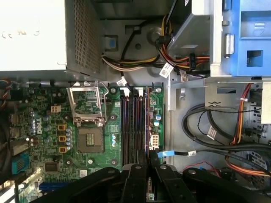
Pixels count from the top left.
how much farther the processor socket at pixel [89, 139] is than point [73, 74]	11.3 cm
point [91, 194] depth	9.0 cm
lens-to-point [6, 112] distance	21.7 cm
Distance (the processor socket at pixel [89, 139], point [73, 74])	14.3 cm
